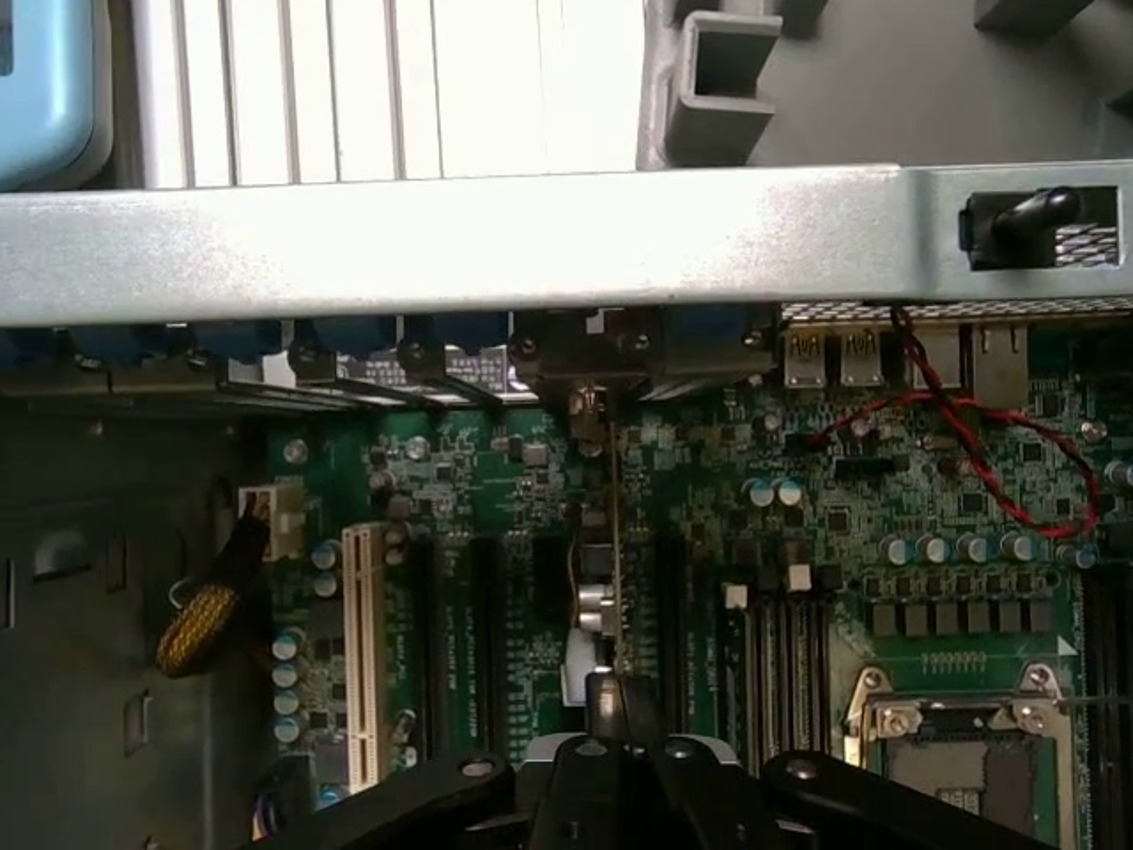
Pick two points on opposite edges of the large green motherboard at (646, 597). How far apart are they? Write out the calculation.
Actual size ~ 27.5 cm
Edge pixels: (273, 574), (1083, 625)
Size in pixels = sqrt((1083 - 273)**2 + (625 - 574)**2) = 812 px
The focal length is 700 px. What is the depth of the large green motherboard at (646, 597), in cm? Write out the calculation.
Distance from the camera = focal length * actual size / size in pixels = 700 * 27.5 / 812 = 23.7 cm
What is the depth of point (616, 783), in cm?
9.6
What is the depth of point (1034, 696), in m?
0.230
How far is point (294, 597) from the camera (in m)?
0.237
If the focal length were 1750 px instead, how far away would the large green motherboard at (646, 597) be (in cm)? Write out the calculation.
Distance from the camera = focal length * actual size / size in pixels = 1750 * 27.5 / 812 = 59.3 cm
